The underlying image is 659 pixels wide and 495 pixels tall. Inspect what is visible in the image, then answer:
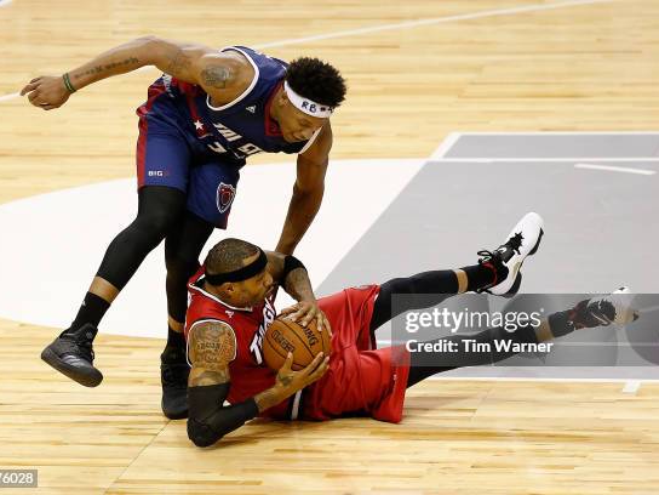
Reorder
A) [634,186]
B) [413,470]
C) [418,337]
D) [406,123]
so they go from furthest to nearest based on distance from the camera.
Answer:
[406,123] → [634,186] → [418,337] → [413,470]

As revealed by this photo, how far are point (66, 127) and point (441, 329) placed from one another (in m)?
10.1

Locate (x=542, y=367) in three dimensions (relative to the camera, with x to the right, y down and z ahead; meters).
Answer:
(0.98, 0.55, 14.02)

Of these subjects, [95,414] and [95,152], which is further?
[95,152]

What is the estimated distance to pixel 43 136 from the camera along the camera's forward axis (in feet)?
78.2

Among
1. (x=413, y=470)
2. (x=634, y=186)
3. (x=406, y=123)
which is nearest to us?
(x=413, y=470)

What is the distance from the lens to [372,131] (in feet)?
76.7

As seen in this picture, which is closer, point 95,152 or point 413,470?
point 413,470

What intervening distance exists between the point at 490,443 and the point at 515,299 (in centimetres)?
298

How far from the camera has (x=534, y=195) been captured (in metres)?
19.6

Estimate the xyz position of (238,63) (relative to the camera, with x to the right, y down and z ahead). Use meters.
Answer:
(-0.38, -0.77, 12.81)

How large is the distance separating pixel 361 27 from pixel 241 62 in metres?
19.2

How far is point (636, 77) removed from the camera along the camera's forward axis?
86.5 feet

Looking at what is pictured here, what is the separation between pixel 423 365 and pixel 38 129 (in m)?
11.8

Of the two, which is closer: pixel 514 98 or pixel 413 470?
pixel 413 470

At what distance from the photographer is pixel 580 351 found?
1406cm

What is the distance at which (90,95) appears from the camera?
2661 centimetres

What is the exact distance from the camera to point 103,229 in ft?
62.2

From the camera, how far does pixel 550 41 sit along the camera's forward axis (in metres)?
29.7

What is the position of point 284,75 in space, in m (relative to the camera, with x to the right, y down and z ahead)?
(-0.19, -0.73, 12.90)

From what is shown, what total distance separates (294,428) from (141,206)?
3.70ft

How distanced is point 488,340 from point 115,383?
176 cm

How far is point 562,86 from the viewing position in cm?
2593
